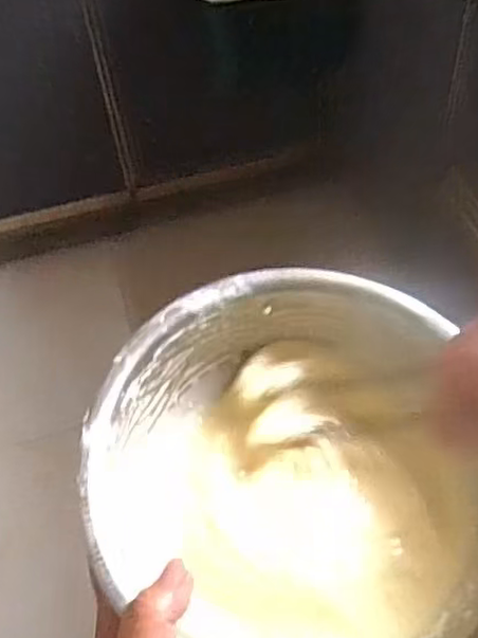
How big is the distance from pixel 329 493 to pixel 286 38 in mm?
901

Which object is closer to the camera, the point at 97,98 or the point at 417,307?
the point at 417,307

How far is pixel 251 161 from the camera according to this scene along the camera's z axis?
1.224 m

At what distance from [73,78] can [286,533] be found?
1012mm

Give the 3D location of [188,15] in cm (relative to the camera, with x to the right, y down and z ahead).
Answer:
(-8.1, -49.1, 113.3)

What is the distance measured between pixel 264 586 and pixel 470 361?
0.166 m

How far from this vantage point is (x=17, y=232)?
1.299 meters

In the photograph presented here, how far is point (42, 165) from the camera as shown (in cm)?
124.9

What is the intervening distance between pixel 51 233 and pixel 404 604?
3.617ft

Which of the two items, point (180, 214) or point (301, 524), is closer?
point (301, 524)

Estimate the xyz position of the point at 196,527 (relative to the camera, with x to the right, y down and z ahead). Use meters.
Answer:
(-0.022, 0.110, 0.362)

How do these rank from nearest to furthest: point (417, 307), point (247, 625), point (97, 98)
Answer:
point (247, 625) → point (417, 307) → point (97, 98)

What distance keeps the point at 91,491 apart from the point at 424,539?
17.9 centimetres

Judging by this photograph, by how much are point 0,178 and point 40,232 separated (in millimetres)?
119

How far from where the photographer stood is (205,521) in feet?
1.197

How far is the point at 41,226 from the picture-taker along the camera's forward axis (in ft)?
4.271

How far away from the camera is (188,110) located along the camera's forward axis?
3.998 ft

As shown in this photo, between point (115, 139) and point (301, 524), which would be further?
point (115, 139)

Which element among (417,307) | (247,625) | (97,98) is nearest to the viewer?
(247,625)

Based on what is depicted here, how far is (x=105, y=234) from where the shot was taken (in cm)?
132.3

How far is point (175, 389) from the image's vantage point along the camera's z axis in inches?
15.36

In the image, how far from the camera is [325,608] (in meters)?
0.346

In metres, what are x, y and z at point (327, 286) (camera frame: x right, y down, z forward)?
(0.049, -0.018, 0.386)
